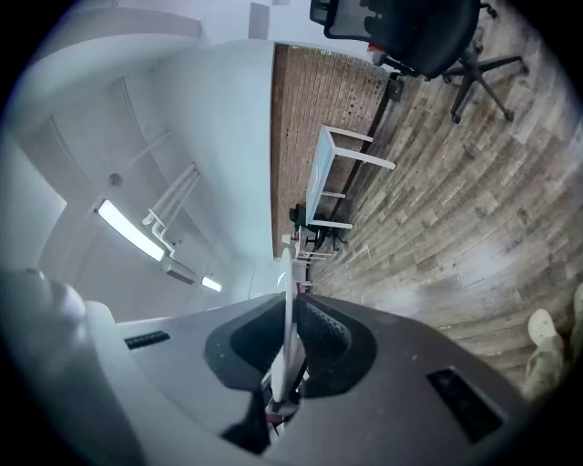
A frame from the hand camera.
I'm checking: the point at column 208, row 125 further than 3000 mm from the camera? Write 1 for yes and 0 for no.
0
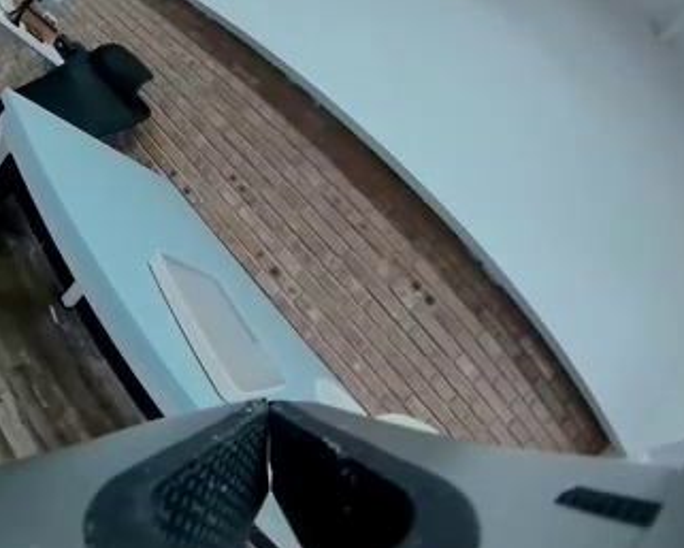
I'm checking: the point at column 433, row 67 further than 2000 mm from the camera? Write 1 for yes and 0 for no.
0
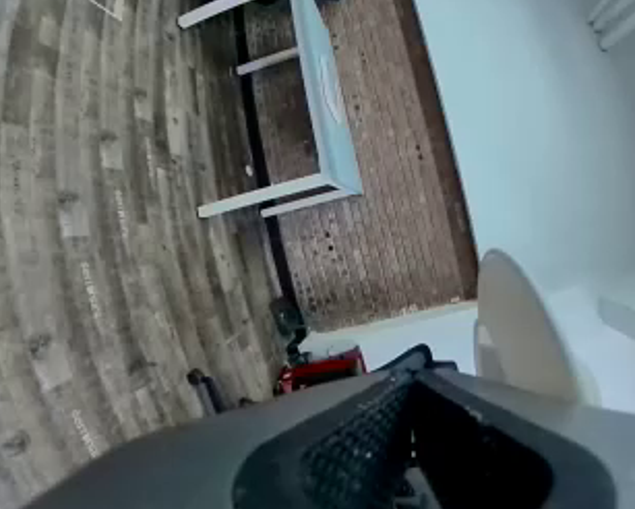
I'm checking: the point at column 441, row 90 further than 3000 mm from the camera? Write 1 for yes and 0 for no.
0
